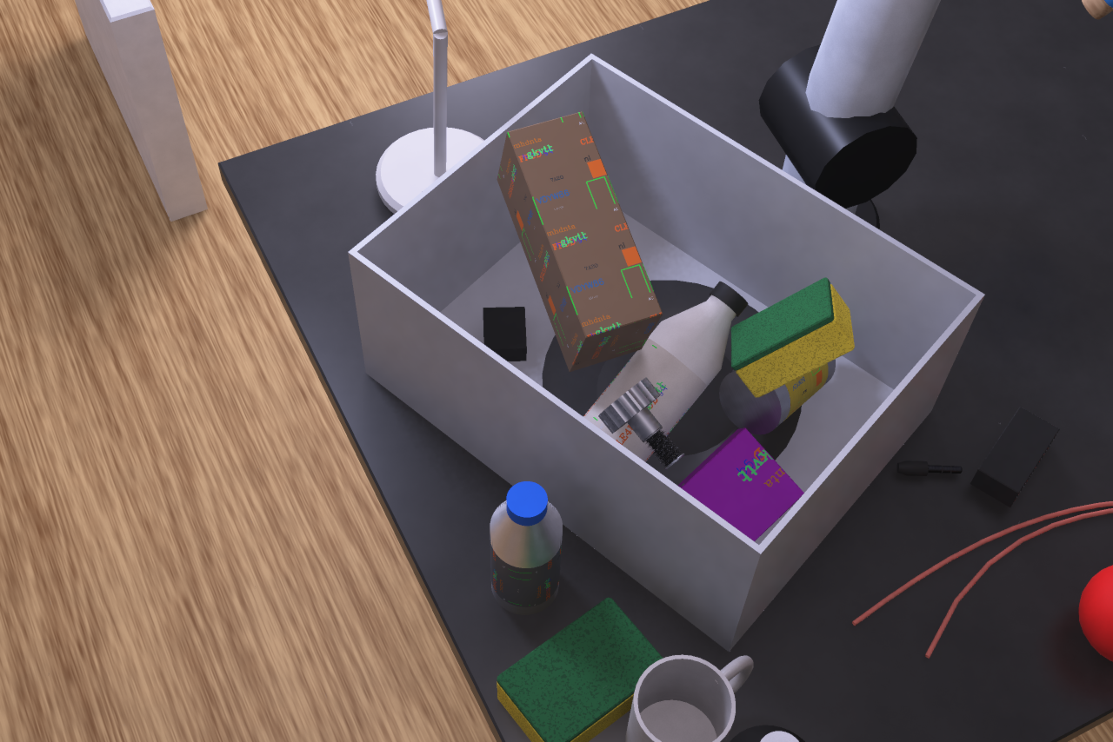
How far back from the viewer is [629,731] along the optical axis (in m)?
1.035

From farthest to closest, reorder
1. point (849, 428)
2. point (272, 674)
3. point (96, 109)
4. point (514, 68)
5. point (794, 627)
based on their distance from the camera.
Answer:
1. point (96, 109)
2. point (272, 674)
3. point (514, 68)
4. point (849, 428)
5. point (794, 627)

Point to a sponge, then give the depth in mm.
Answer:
(578, 677), 1059 mm

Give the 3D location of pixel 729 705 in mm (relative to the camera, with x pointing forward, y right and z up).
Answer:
(1014, 123, -240)

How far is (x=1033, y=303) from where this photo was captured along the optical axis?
131.9 cm

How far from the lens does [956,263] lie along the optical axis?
4.408ft

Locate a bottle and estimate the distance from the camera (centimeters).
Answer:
[525,550], 104.4 centimeters

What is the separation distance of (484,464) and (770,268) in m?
0.310

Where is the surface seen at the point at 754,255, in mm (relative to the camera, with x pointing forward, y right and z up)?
(1268, 177, 104)

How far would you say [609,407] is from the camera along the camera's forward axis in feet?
3.534

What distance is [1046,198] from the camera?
139.3 cm

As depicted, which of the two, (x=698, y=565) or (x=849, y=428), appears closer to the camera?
(x=698, y=565)

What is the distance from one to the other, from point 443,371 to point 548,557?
182 mm

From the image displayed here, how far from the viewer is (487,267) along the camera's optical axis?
1.315 m

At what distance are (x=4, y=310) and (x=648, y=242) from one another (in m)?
1.321

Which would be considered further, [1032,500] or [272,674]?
[272,674]

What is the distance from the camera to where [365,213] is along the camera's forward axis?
4.455 ft

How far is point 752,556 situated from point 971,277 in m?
0.483

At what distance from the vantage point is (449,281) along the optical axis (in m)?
1.271
